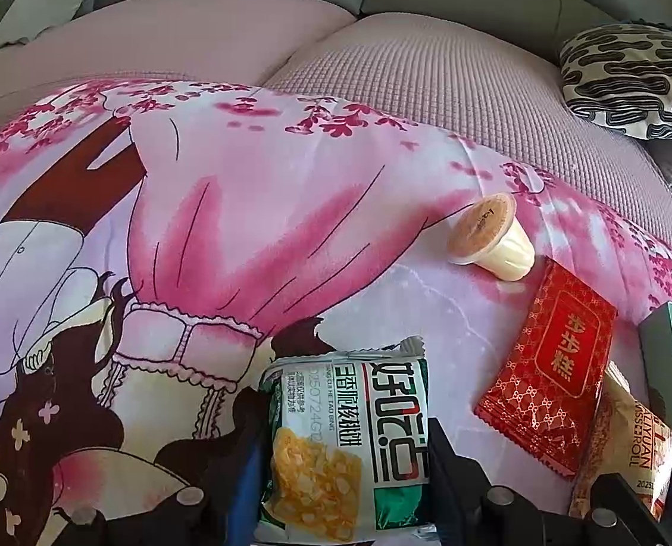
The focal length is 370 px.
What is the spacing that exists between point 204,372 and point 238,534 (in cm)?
7.4

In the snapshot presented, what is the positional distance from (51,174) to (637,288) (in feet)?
1.339

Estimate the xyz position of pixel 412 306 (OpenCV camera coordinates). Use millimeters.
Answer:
(35, 15, 164)

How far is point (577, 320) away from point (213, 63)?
1.404 ft

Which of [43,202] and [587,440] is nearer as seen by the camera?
[587,440]

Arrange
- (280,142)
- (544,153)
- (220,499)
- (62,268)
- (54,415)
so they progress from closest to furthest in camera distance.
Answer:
(220,499) → (54,415) → (62,268) → (280,142) → (544,153)

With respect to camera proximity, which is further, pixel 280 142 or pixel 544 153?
pixel 544 153

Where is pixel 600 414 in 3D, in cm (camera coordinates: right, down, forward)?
(12.1, 5.8, 12.5)

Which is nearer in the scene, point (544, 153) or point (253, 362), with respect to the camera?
point (253, 362)

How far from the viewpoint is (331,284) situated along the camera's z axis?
0.539 ft

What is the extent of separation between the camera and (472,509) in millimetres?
65

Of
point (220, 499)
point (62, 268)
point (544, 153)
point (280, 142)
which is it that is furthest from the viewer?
point (544, 153)

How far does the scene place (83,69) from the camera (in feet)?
1.136

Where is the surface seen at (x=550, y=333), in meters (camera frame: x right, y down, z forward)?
(0.107, 0.026, 0.157)

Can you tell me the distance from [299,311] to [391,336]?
4.0 centimetres

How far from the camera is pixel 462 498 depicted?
69 millimetres

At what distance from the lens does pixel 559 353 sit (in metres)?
0.151

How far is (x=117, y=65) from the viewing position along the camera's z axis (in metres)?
0.346

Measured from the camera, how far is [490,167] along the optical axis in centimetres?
24.6

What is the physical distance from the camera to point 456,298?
171mm

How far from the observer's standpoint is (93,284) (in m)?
0.140

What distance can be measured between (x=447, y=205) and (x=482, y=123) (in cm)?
15.2

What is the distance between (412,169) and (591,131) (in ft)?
0.986
